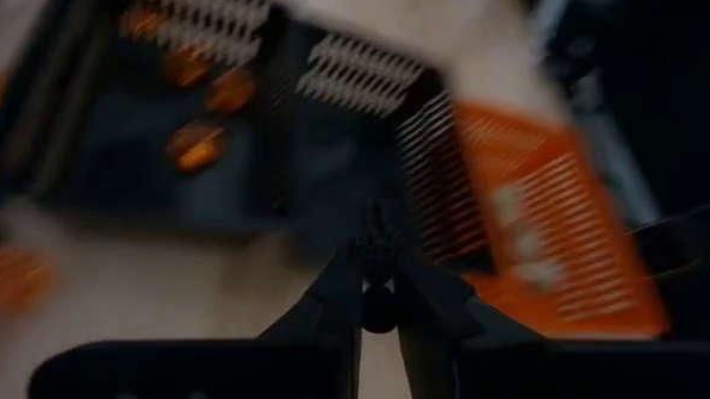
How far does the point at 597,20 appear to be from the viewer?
0.631 metres

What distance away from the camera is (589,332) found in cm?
24.0

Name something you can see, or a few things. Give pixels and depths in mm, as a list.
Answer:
- tiny black trinket [380, 307]: 89 mm

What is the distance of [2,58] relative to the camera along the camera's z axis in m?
0.195

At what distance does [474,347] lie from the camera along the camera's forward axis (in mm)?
57

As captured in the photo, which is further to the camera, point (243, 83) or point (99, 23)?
point (243, 83)

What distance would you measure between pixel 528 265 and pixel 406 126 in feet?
0.432

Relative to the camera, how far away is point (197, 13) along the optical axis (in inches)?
8.96

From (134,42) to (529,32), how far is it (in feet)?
1.580

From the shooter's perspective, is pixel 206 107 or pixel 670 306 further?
pixel 670 306

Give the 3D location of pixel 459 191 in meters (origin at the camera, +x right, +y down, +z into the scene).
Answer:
(0.063, -0.005, 0.234)

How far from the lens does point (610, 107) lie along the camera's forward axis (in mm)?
2575

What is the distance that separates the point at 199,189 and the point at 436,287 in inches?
6.48

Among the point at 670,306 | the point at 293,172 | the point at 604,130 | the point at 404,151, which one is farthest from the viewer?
the point at 604,130

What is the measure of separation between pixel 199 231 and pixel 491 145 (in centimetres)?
21.8

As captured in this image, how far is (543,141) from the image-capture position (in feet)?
0.979

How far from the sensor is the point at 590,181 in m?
0.276

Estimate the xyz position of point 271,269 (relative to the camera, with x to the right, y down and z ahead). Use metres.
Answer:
(-0.044, 0.037, 0.203)
